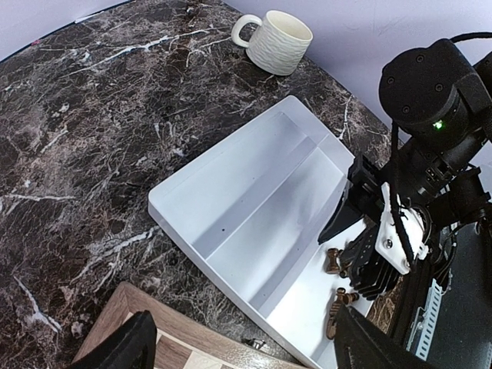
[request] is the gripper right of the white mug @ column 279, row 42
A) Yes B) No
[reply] B)
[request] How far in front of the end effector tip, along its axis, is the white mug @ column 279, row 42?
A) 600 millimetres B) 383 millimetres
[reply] B)
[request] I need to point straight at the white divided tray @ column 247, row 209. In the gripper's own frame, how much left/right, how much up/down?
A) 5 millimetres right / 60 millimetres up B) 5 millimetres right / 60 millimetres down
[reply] B)
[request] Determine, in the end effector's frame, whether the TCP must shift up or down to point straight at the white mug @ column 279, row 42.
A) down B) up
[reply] B)
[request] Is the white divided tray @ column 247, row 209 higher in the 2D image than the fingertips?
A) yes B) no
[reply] A)
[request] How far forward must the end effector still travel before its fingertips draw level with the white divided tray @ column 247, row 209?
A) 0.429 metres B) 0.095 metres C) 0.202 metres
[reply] C)
